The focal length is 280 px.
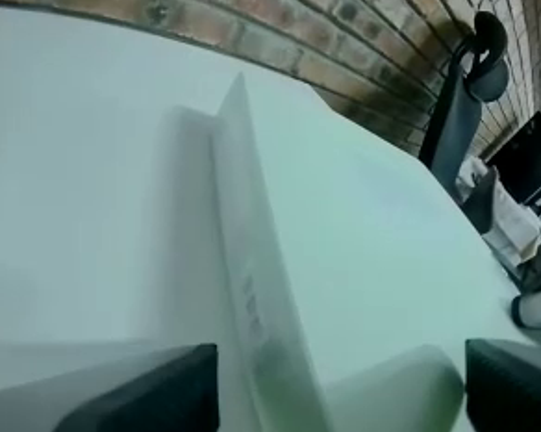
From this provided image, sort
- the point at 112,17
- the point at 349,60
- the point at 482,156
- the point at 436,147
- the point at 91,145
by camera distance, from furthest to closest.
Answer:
the point at 482,156 → the point at 349,60 → the point at 436,147 → the point at 112,17 → the point at 91,145

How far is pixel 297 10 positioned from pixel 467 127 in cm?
54.7

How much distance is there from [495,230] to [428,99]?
1.04m

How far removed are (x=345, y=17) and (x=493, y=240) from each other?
1.48 meters

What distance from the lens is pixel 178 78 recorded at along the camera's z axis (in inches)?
11.28

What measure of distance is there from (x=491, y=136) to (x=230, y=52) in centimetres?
160.6

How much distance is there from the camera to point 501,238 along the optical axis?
1.20m

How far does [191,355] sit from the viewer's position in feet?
0.24

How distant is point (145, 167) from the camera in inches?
7.72

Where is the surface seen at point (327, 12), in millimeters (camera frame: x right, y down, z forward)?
(75, -327, 378)

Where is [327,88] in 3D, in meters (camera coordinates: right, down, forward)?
(0.105, -0.256, 0.518)

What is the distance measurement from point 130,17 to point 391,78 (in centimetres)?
53.6

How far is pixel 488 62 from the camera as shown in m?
0.38

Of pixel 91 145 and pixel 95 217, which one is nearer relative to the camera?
pixel 95 217

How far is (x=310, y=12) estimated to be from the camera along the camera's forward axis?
37.1 cm

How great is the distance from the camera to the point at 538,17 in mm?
533

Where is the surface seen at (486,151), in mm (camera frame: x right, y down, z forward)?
(1365, -420, 1419)

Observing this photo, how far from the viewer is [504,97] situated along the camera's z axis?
91.2 cm

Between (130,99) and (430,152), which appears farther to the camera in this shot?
(430,152)

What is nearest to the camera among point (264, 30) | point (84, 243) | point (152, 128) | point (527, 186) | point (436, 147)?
point (84, 243)

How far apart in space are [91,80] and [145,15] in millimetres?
145

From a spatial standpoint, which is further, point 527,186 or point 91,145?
point 527,186

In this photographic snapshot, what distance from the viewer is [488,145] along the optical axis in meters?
1.33
